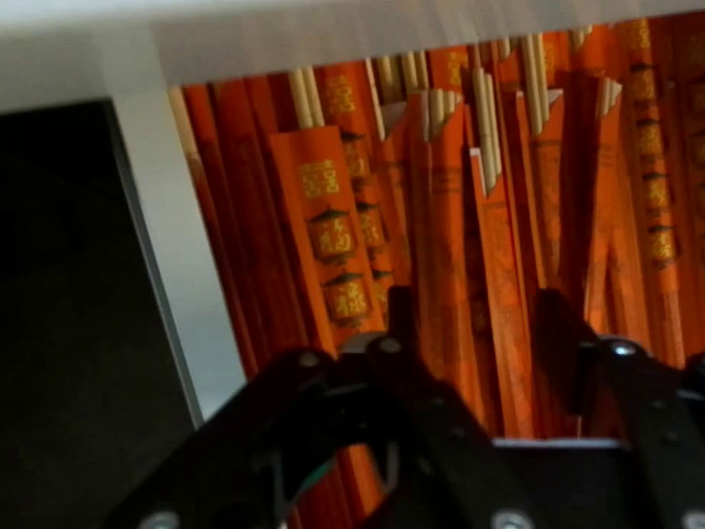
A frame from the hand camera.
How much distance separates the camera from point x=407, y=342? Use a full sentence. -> Seen from the camera, point x=407, y=342 lies at a depth of 5.1 inches.
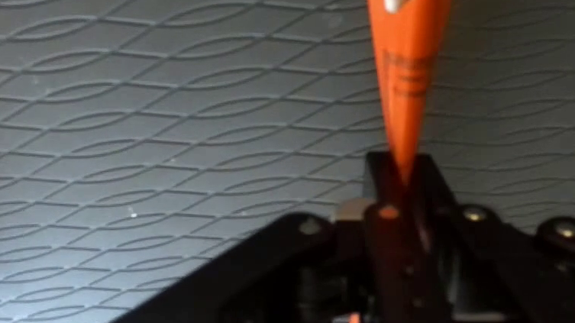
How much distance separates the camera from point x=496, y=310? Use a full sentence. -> Seen from the camera, point x=496, y=310 lies at a depth of 4.0 inches.
